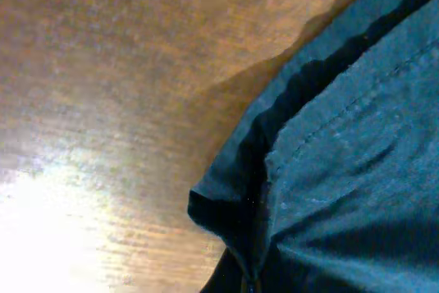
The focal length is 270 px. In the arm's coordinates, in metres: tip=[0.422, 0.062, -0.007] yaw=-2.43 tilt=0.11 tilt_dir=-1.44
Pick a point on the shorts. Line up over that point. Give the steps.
Shorts: pixel (385, 138)
Going straight down, the gripper lands at: (251, 233)
Gap right in the image: about 0.045 m
Gap up in the image: about 0.037 m
Image right, in the arm's axes = (cos(yaw), sin(yaw)) = (cos(-2.43), sin(-2.43)) = (-0.757, -0.653)
Image up, in the arm's axes = (-sin(yaw), cos(yaw)) = (0.653, -0.757)
Move = gap right * image right + gap up * image up = 0.045 * (-0.757, -0.653) + 0.037 * (0.653, -0.757) = (-0.010, -0.057) m
New position = tip + move = (0.422, 0.062) + (-0.010, -0.057) = (0.412, 0.005) m
Distance to move = sqrt((-0.010)^2 + (-0.057)^2) = 0.058 m
Lined up to begin with (within 0.02 m)? 0.058 >= 0.02, so no
